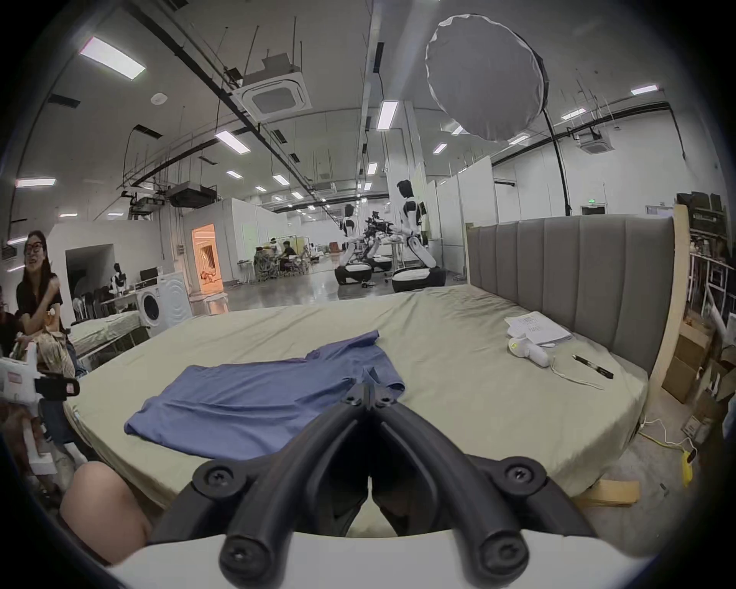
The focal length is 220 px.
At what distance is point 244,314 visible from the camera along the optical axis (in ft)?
3.847

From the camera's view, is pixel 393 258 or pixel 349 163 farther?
pixel 349 163

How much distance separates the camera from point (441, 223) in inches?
167.04

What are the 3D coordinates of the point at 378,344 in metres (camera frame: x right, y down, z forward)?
(0.033, 0.149, 0.646)

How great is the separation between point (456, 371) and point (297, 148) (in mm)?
9859

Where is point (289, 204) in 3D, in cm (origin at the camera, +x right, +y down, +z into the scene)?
(-319.7, -368.9, 814.7)

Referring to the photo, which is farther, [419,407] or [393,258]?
[393,258]

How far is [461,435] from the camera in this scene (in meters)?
0.279

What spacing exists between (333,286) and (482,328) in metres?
4.090

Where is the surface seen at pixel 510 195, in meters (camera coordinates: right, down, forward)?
(6.653, -4.616, 8.116)

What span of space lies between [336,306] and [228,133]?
453.4 centimetres

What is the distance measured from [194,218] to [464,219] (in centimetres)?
872.7

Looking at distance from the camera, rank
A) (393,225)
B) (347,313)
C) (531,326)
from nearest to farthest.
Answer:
(531,326), (347,313), (393,225)

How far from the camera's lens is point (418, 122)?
6.180 metres

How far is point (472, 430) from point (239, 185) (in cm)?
1037.7

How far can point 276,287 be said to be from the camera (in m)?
5.317

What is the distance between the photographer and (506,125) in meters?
0.814

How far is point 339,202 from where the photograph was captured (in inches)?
324.79

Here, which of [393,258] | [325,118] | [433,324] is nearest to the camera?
[433,324]

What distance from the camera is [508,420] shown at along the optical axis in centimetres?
28.0

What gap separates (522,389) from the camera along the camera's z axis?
34.0 centimetres

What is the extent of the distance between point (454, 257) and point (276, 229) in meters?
7.084

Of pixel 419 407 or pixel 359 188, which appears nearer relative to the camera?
pixel 419 407
